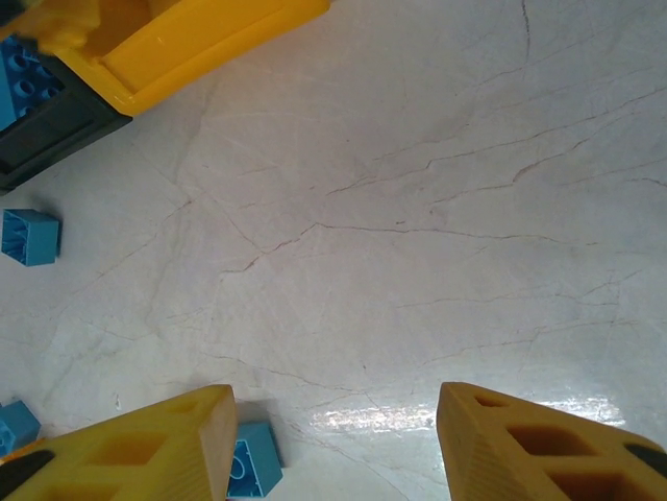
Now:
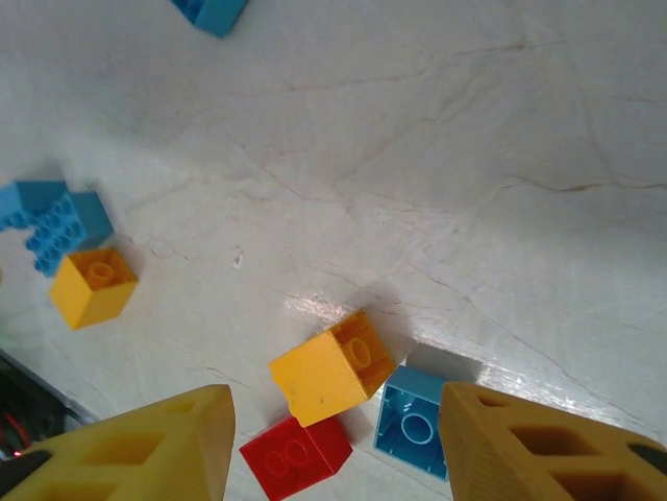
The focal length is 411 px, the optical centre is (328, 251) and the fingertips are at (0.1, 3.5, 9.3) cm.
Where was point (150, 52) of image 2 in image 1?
[22, 287]
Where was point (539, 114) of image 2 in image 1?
[214, 232]
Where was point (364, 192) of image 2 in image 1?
[161, 319]
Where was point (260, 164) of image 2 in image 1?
[104, 329]
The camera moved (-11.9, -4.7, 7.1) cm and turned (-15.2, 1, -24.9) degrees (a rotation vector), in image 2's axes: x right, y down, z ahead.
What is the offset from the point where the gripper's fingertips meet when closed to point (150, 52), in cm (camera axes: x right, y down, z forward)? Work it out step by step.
Match in image 1: (22, 287)
Lens distortion: small
With the camera's turn undone = (22, 287) rotated by (15.2, -1, 24.9) degrees = (32, 35)
Parallax in x = 32 − 150 = -118 px
Pixels from centre = 32 − 328 = -296 px
Depth = (focal length × move right − pixels from centre × move ahead) ÷ parallax = (411 × (-11.9) − (-296) × 7.1) ÷ (-118) = (-4890.9 − (-2101.6)) ÷ (-118) = -2789.3 ÷ (-118) = 23.6 cm
Right of the camera ≈ -10.3 cm
Down from the camera ≈ -11.6 cm
From the fingertips = (right, down, depth) − fingertips = (-10.3, -11.6, 23.6) − (0.1, 3.5, 9.3) = (-10.4, -15.1, 14.3) cm
Would closing now pinch that exact spot? no
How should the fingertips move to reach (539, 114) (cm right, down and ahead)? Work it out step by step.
Match in image 1: (214, 232)
Lens distortion: small
With the camera's turn undone = (214, 232) rotated by (15.2, -1, 24.9) degrees = (243, 69)
Parallax in x = 243 − 539 = -296 px
Pixels from centre = 243 − 328 = -85 px
Depth = (focal length × move right − pixels from centre × move ahead) ÷ parallax = (411 × (-11.9) − (-85) × 7.1) ÷ (-296) = (-4890.9 − (-603.5)) ÷ (-296) = -4287.4 ÷ (-296) = 14.5 cm
Right of the camera = (x − centre x) × depth ÷ focal length = (539 − 328) × 14.5 ÷ 411 = 7.4 cm
Down from the camera = (y − centre y) × depth ÷ focal length = (114 − 251) × 14.5 ÷ 411 = -4.8 cm
From the fingertips = (right, down, depth) − fingertips = (7.4, -4.8, 14.5) − (0.1, 3.5, 9.3) = (7.3, -8.3, 5.2) cm
Would closing now pinch that exact spot? no
